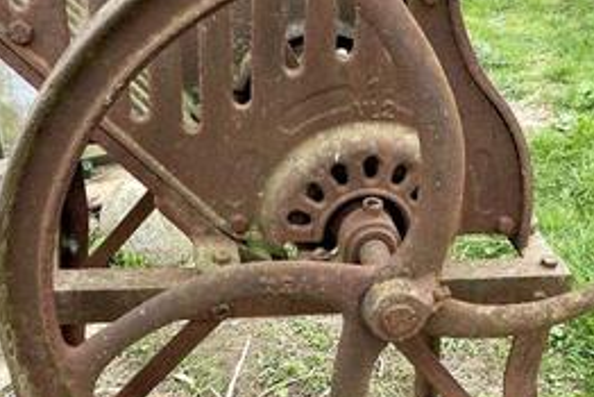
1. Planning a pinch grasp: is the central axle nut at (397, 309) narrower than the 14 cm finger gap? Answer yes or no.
Yes
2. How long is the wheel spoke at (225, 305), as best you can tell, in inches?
Around 10.3 in
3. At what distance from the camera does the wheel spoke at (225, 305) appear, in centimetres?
Around 129.7 cm
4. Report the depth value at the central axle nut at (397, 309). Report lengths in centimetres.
Around 124.6 cm
